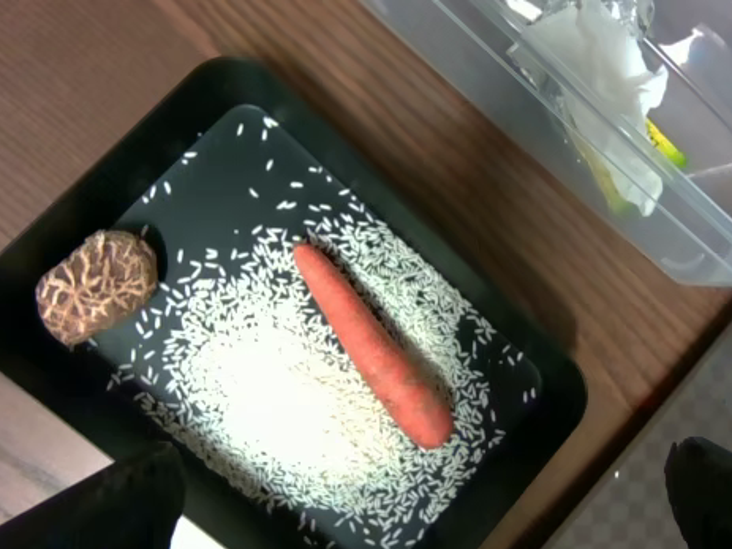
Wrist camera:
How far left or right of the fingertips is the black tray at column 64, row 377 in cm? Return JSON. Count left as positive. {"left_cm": 18.7}
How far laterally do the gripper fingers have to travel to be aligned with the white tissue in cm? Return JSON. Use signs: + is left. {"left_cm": -8.4}
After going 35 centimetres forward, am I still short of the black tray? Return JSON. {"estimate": false}
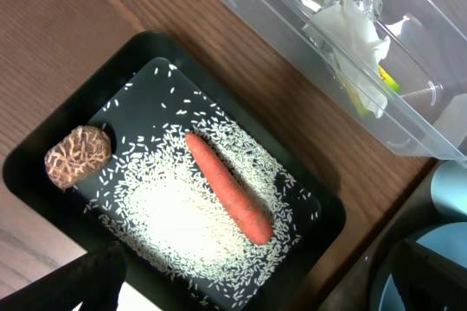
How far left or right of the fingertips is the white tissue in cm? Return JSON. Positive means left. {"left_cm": -8.8}
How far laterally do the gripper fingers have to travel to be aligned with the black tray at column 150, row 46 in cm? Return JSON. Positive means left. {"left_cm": 10.5}
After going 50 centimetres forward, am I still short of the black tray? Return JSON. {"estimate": false}
